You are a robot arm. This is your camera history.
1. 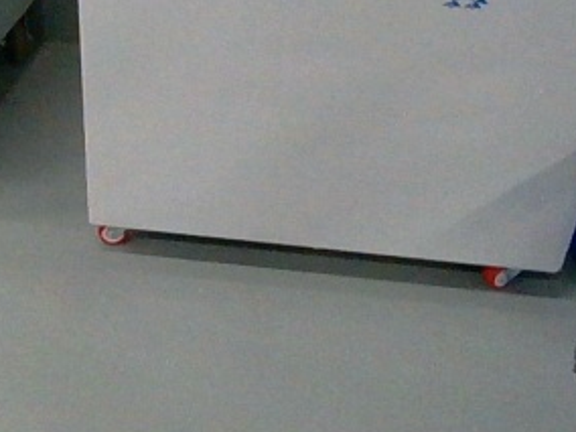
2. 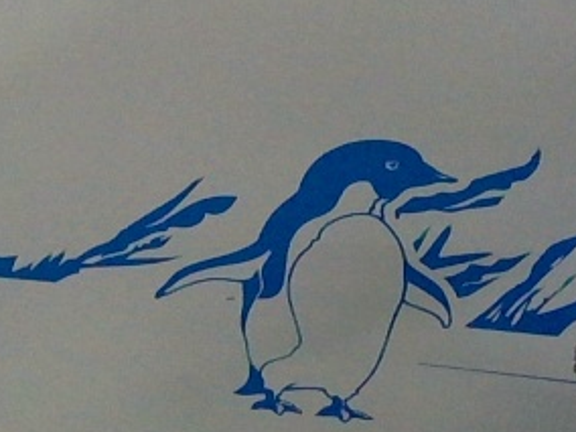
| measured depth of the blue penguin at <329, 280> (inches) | 11 |
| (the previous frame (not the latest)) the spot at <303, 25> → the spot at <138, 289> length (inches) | 13 |
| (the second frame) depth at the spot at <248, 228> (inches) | 11 |
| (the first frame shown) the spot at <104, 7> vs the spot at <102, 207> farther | spot at <102, 207> |
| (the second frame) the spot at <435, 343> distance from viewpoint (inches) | 12 |
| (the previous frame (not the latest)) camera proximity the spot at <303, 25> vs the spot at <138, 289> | spot at <303, 25> |
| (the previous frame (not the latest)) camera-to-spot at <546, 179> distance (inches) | 32 |
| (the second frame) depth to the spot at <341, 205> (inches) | 11 |
